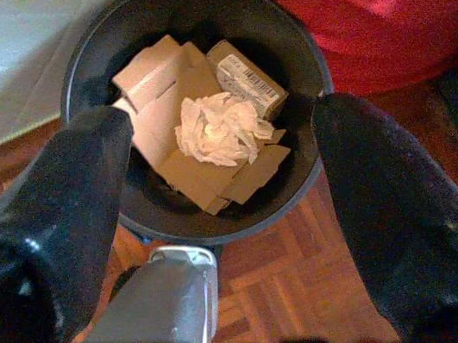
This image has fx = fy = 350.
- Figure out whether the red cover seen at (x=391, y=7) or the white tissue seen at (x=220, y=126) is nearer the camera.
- The red cover
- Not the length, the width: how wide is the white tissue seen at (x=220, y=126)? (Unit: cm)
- Roughly 12.1 cm
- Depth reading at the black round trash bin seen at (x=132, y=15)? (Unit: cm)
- Roughly 41.7 cm
